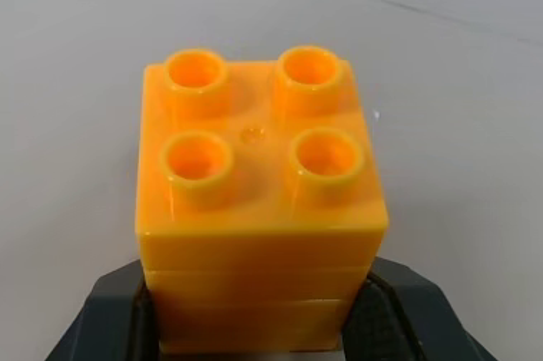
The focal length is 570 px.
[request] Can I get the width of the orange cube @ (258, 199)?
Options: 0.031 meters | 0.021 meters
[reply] 0.031 meters
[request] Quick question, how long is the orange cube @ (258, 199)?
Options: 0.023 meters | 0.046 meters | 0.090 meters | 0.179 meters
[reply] 0.046 meters
